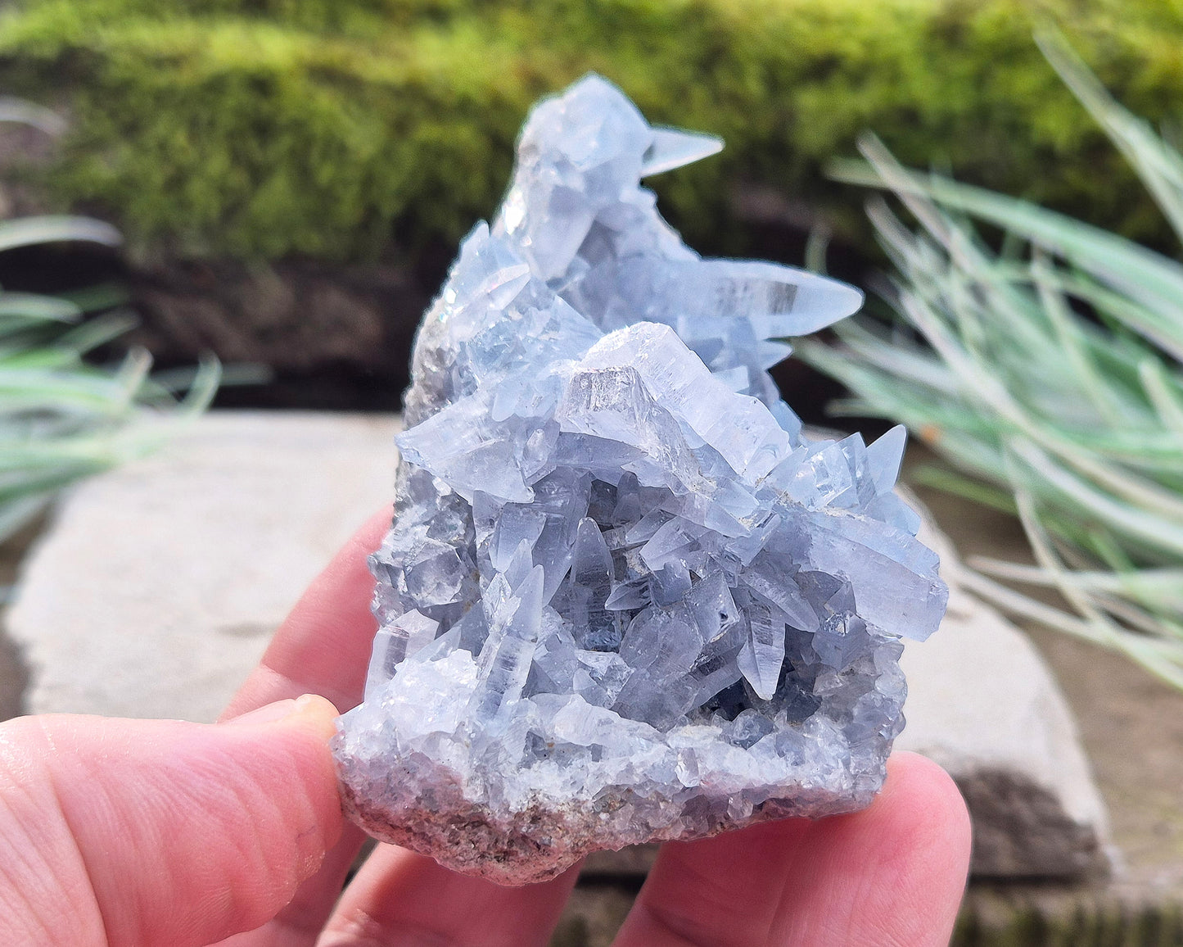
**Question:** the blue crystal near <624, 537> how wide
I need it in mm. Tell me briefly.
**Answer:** Width-wise, the blue crystal near <624, 537> comes in at 56 mm.

